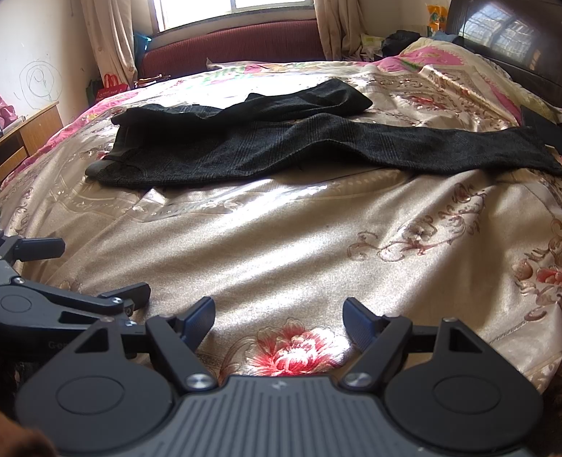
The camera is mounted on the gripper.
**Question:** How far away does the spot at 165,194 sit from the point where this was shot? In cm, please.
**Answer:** 30 cm

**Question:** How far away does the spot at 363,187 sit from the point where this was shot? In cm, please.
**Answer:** 27 cm

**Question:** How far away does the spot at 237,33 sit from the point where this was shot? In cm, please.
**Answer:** 173 cm

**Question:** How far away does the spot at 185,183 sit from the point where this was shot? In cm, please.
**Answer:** 31 cm

